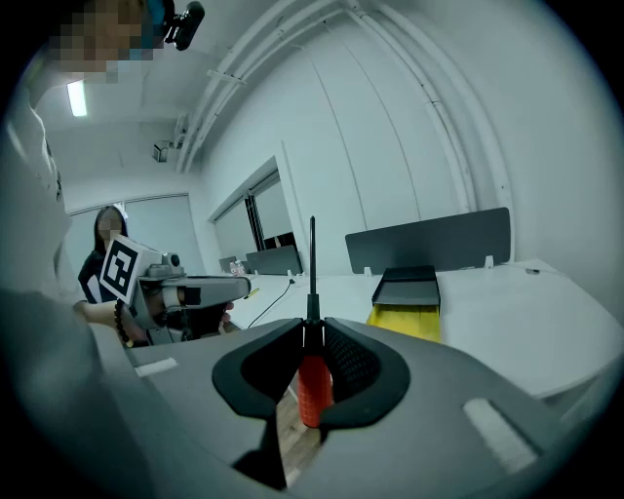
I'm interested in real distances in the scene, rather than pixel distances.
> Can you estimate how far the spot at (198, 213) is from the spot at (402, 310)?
3.20 meters
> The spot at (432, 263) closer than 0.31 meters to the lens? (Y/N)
N
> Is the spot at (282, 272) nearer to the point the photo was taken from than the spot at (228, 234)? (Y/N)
Y
